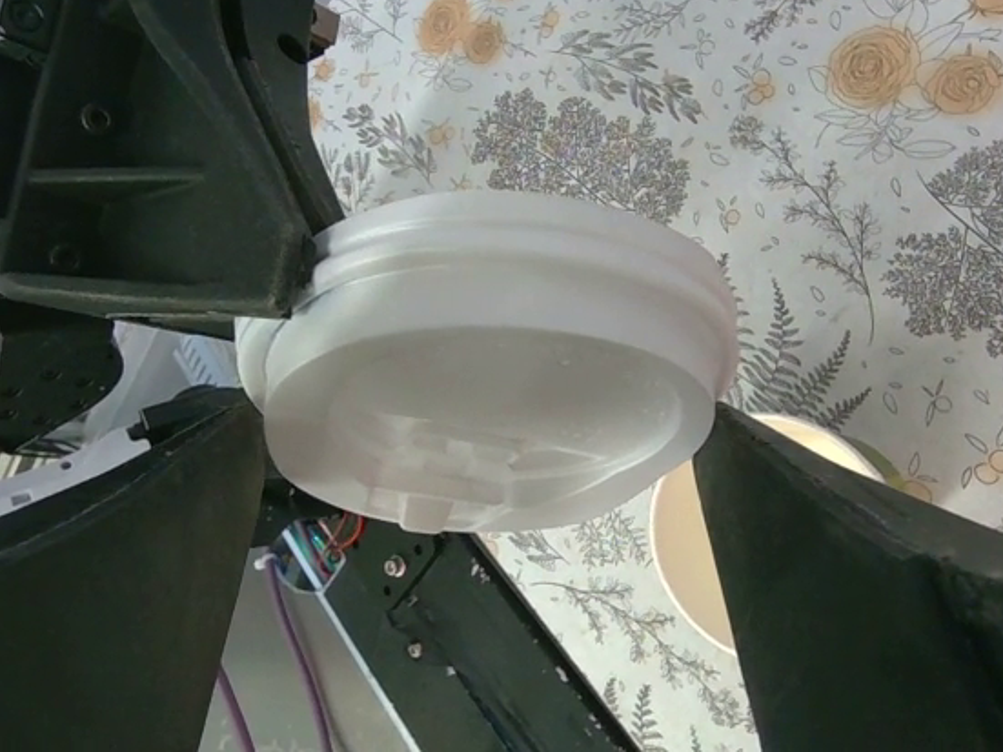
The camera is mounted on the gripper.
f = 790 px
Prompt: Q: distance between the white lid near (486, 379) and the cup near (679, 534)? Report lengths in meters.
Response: About 0.208 meters.

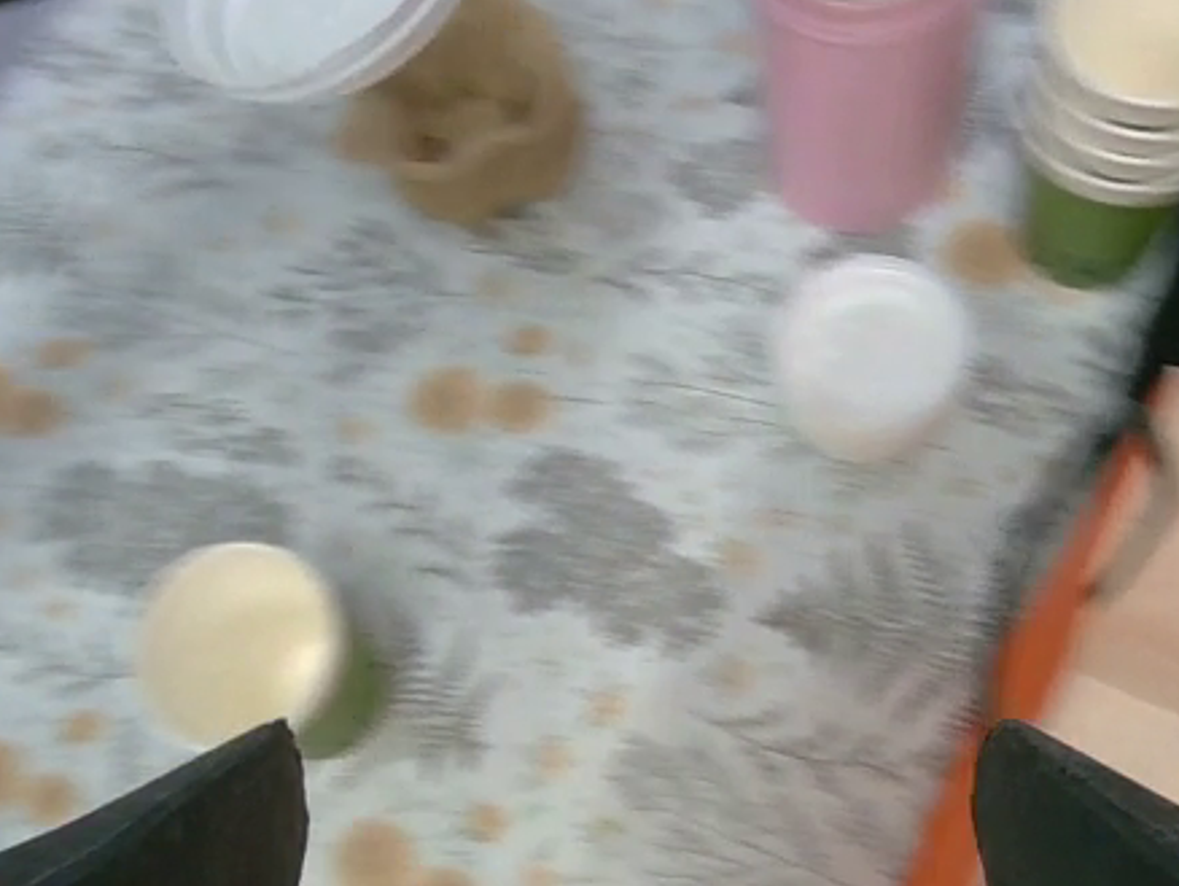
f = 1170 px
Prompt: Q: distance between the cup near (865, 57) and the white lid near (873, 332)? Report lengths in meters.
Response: About 0.118 meters.

